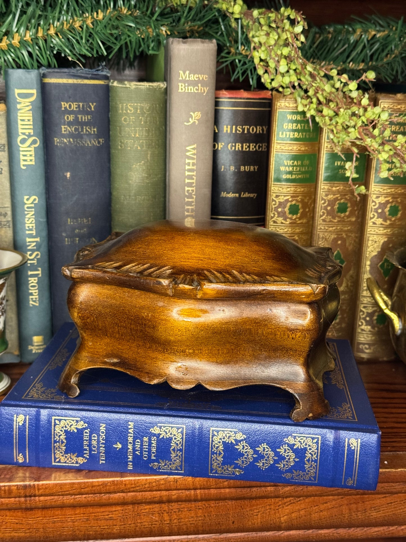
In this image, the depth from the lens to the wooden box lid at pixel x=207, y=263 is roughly 57 centimetres.
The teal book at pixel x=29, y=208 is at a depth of 68 centimetres.
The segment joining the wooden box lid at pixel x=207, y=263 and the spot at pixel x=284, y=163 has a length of 15 centimetres.
